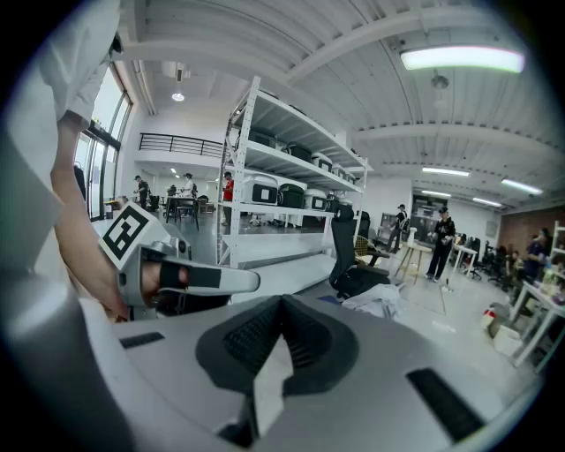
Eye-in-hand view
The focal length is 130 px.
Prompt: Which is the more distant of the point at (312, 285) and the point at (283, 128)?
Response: It would be the point at (312, 285).

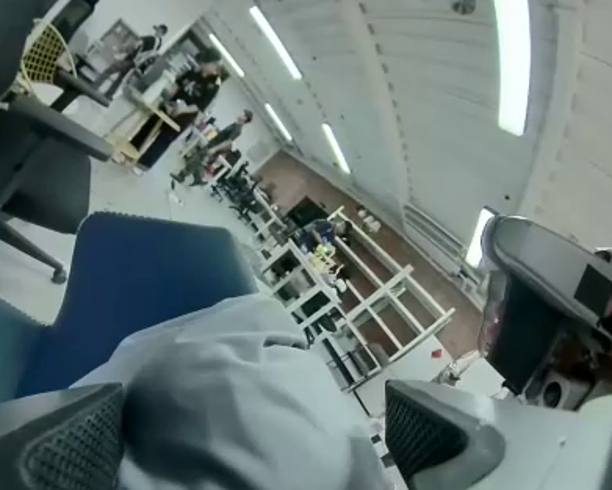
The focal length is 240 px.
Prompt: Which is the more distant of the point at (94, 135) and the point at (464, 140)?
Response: It would be the point at (464, 140).

